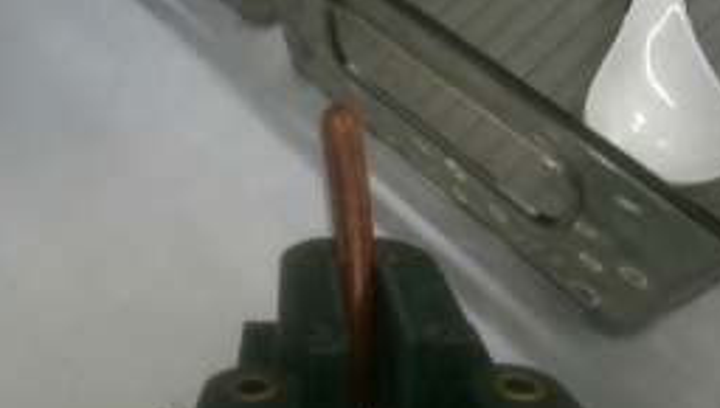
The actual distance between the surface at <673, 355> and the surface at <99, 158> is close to 20.1 cm.
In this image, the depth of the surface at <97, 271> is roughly 20.4 cm.
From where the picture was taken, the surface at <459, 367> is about 7.2 cm away.
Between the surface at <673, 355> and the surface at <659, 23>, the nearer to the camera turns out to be the surface at <673, 355>.
